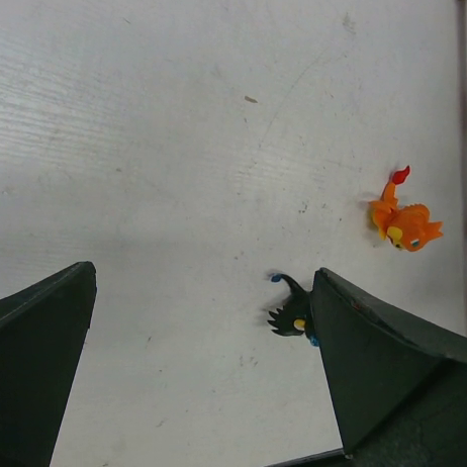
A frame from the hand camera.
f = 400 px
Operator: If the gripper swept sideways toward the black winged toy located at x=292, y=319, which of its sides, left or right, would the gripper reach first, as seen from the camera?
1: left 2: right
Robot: 1
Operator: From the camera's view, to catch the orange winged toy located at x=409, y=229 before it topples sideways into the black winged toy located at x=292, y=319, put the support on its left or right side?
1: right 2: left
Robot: 2
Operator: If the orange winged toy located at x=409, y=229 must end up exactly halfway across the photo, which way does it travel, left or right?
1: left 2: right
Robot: 1
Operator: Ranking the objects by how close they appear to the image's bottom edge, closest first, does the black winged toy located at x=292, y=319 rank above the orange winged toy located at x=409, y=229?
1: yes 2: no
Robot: 1
